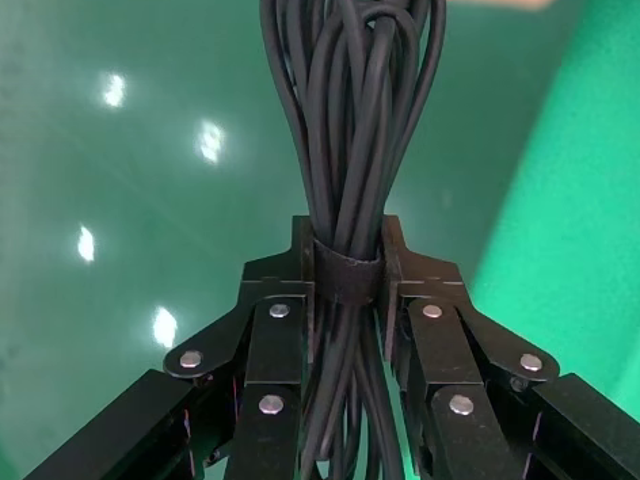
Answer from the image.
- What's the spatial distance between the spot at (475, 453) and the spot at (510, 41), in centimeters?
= 37.7
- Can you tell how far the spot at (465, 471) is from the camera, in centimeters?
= 8.3
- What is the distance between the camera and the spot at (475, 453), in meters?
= 0.086
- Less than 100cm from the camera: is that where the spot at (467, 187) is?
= yes
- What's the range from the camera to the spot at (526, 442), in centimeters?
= 10.7
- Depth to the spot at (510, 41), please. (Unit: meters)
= 0.405
